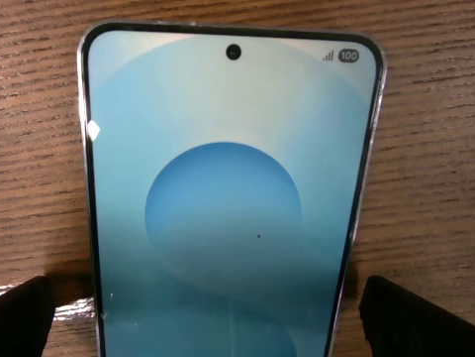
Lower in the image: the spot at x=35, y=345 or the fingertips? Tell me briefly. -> In the image, the spot at x=35, y=345 appears lower than the fingertips.
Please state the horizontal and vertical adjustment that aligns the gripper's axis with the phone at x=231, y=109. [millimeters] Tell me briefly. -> It's 6 mm to the right and 53 mm up.
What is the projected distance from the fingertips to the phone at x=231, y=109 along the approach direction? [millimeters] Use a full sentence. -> Along the tool axis, the phone at x=231, y=109 sits beyond the tool tip by 7 mm.
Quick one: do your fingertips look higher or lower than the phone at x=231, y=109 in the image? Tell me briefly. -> In the image, the fingertips appear lower than the phone at x=231, y=109.
